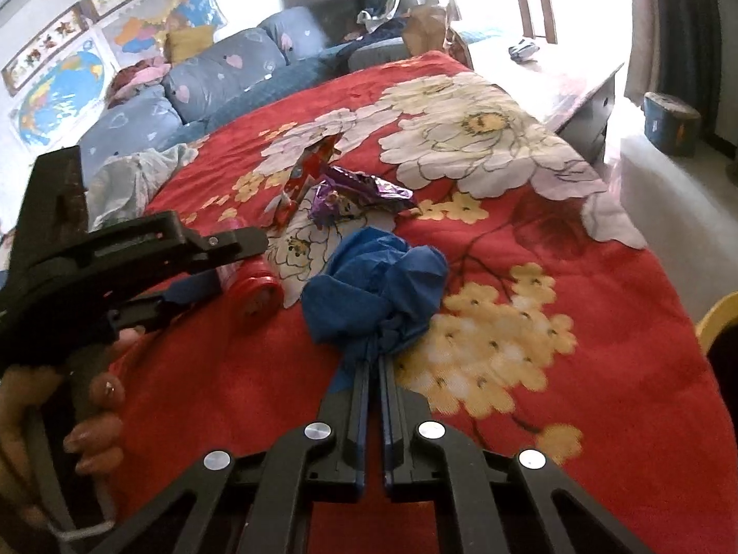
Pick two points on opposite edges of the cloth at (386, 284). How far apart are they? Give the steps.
Physical size ≈ 6.5 cm
Opposite edges: (311, 336), (438, 250)
Apparent size = sqrt((438 - 311)^2 + (336 - 250)^2) = 153 px
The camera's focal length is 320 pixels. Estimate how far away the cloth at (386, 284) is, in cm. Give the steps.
Depth = focal length * physical size / apparent size = 320 * 6.5 / 153 = 13.6 cm
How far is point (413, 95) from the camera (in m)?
0.328
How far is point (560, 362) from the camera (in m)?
0.107
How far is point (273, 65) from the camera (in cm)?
202.5
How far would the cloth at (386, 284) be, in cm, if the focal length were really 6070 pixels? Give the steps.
Depth = focal length * physical size / apparent size = 6070 * 6.5 / 153 = 257.9 cm
